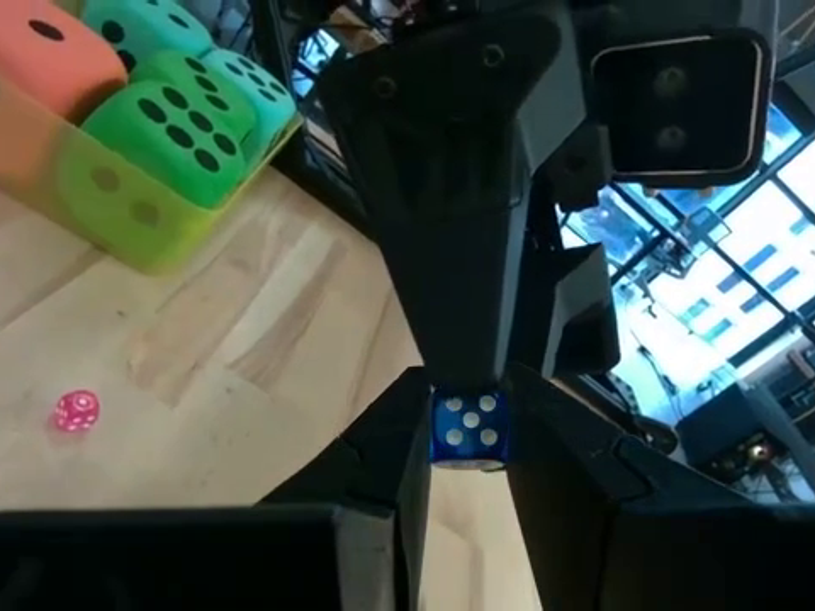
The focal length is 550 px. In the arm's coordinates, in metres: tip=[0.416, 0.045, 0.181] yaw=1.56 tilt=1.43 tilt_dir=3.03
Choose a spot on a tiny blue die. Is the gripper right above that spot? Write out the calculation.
Tiny blue die: at (469, 430)
Where the gripper would land: below the image
Gap right in the image ≈ -0.003 m
Gap up in the image ≈ -0.012 m (measured in the arm's xy plane; from this camera angle, the point appears above the landing spot)
Image right, in the arm's axes = (cos(yaw), sin(yaw)) = (cos(1.56), sin(1.56)) = (0.011, 1.000)
Image up, in the arm's axes = (-sin(yaw), cos(yaw)) = (-1.000, 0.011)
Move = gap right · image right + gap up · image up = -0.003 · (0.011, 1.000) + (-0.012) · (-1.000, 0.011) = (0.012, -0.003) m
Target = tip + move = (0.416, 0.045) + (0.012, -0.003) = (0.428, 0.042) m
Length of the move = √(0.012² + (-0.003)²) = 0.012 m
Lined up (within 0.02 m)? 0.012 < 0.02, so yes
